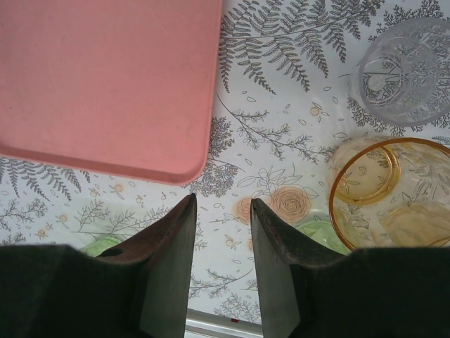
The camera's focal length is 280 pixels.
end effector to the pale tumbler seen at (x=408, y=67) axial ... 0.13 metres.
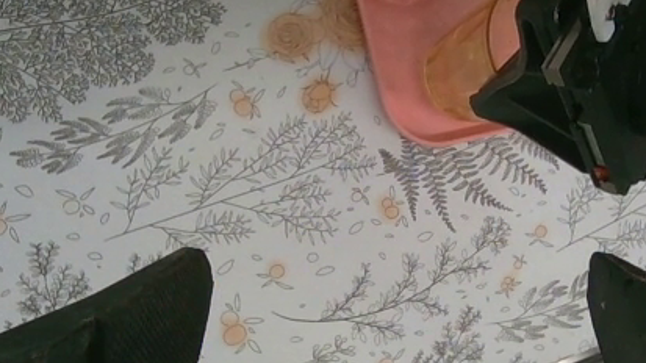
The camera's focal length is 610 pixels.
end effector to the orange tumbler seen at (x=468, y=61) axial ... 0.20 metres.
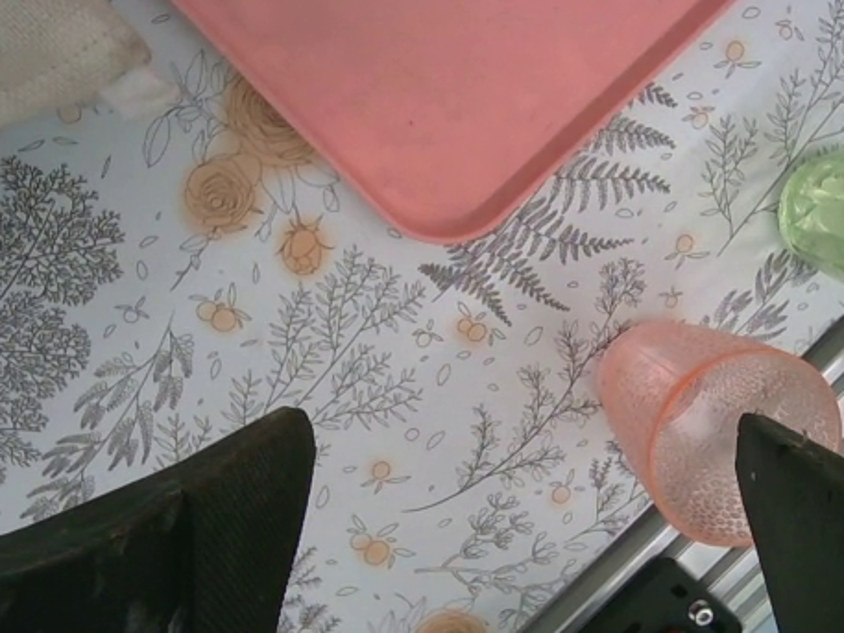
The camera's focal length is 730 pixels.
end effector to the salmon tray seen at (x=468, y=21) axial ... 0.21 metres.
